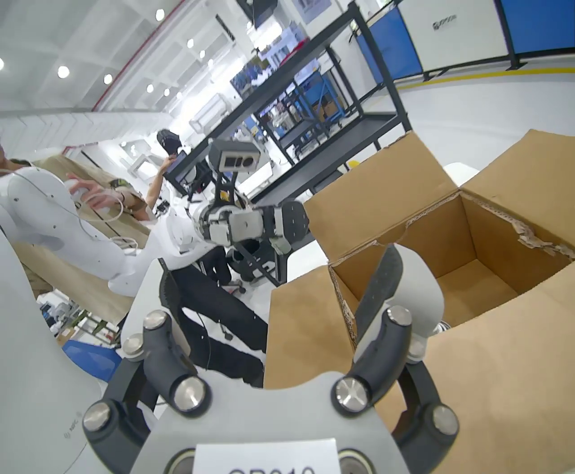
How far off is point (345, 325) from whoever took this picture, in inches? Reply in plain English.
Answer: Relative to the camera, point (345, 325) sits at a depth of 10.7 inches.
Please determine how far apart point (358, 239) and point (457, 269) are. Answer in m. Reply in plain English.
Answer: From point (358, 239) to point (457, 269) it is 0.196 meters.
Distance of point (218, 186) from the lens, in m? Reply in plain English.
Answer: Looking through the camera, point (218, 186) is about 0.331 meters away.
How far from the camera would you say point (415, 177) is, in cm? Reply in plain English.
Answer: The camera sees point (415, 177) at a depth of 35.0 centimeters.
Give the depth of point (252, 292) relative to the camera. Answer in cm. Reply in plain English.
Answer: From the viewpoint of this photo, point (252, 292) is 161.6 centimeters away.
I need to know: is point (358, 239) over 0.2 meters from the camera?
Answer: yep
